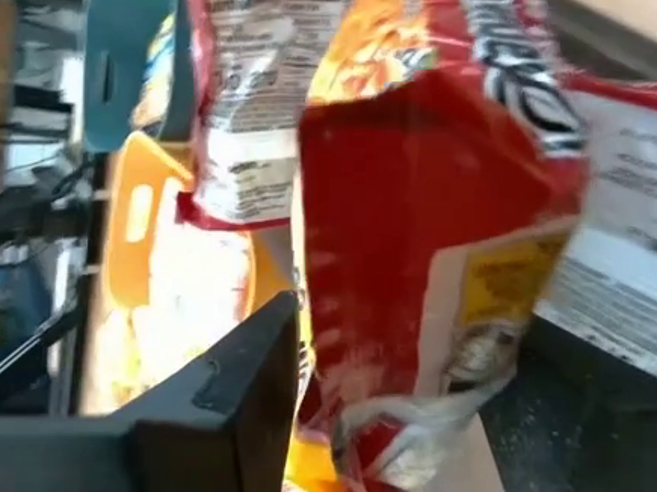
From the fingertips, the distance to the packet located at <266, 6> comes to 4.3 inches.
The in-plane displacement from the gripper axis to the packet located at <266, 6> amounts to 1.2 inches to the left and 2.7 inches up.
